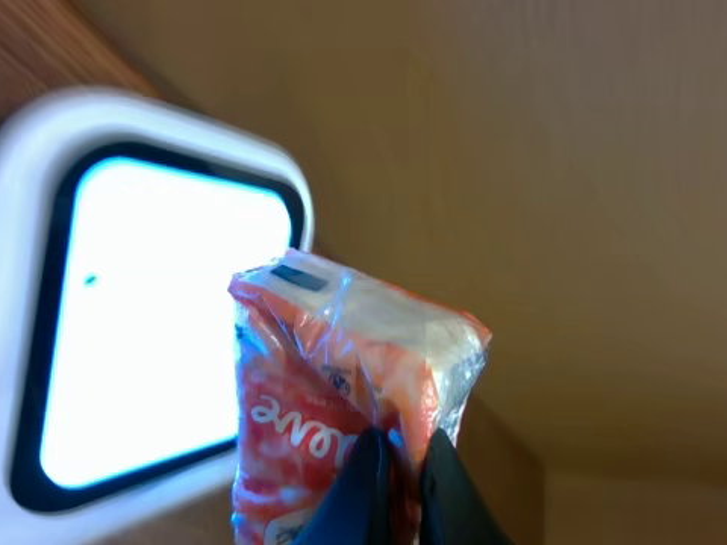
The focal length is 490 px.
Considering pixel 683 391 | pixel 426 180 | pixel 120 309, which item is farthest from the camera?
pixel 683 391

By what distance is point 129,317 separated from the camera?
4.64 inches

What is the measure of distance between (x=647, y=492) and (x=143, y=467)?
0.671 m

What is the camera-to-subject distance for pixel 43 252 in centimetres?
10.1

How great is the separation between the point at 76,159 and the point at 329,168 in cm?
14.0

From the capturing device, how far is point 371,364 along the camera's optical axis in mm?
80

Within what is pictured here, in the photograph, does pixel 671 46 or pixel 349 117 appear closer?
pixel 671 46

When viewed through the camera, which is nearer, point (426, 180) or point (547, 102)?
point (547, 102)

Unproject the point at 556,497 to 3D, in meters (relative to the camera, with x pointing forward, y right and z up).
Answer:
(0.644, 0.262, -0.305)

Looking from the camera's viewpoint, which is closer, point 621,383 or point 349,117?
point 349,117

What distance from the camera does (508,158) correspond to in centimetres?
19.8

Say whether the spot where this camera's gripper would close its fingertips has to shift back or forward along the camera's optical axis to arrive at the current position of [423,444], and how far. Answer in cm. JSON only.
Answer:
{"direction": "back", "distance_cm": 1.7}

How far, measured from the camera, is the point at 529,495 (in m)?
0.601

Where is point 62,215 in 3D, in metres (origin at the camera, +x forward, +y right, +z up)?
(0.103, -0.060, 0.011)

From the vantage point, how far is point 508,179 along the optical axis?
0.209 meters

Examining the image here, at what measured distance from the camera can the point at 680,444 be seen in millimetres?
458

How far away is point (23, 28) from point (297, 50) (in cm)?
9.2

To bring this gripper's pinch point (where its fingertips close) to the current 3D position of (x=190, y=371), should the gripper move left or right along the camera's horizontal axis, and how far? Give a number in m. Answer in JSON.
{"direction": "left", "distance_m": 0.054}

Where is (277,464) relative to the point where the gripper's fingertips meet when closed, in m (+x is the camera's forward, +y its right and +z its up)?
(0.003, -0.024, -0.003)

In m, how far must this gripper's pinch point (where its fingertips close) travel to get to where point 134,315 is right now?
0.070

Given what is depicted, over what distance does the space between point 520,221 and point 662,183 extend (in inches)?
2.49

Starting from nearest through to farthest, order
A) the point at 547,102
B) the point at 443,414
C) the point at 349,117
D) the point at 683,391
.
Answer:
the point at 443,414, the point at 547,102, the point at 349,117, the point at 683,391

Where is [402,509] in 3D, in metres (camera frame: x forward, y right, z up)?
(0.081, 0.007, -0.039)

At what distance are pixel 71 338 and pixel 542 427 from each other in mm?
497

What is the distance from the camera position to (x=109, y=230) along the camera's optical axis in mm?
110

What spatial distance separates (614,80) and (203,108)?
0.166 metres

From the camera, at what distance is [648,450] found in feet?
1.623
